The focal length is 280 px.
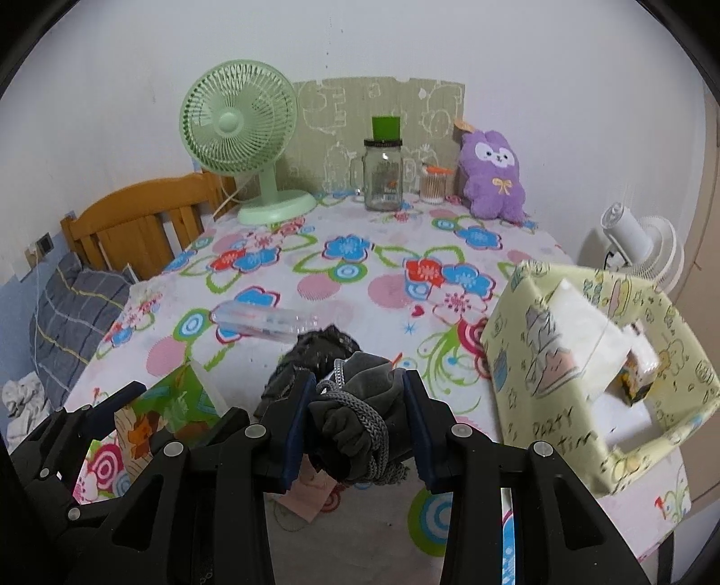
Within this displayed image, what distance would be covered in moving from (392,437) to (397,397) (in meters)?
0.017

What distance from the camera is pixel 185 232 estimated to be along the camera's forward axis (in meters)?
0.677

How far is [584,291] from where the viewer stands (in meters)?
0.170

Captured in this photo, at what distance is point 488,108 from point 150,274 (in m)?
1.127

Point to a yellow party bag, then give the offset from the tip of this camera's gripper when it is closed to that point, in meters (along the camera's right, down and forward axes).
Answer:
[585, 360], offset (0.175, 0.003, 0.029)

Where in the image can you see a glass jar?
[383, 176]

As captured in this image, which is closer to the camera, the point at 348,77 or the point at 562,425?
the point at 562,425

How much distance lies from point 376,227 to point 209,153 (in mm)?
321

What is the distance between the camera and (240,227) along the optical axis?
0.495 m

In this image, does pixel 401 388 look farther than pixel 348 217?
No

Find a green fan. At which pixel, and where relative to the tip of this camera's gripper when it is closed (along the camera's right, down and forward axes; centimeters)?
(243, 139), offset (-18.2, -30.4, 22.4)

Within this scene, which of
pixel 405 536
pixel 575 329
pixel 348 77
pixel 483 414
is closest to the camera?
pixel 405 536

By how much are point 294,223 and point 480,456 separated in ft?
1.605

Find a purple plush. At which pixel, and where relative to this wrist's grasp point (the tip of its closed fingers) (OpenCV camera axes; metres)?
[492,176], offset (0.260, -0.293, 0.318)

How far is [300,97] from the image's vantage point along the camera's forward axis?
0.478 meters

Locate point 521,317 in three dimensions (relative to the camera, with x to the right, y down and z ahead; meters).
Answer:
(0.106, 0.006, 0.158)

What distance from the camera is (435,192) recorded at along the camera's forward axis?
530 mm

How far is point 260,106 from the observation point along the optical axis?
0.321 metres

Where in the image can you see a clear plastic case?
(266,319)

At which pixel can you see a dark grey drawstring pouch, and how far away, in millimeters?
(355, 413), 92 millimeters

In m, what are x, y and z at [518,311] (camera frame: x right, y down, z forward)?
(0.107, 0.002, 0.163)

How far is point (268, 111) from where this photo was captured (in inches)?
13.03

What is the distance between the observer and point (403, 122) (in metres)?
0.504
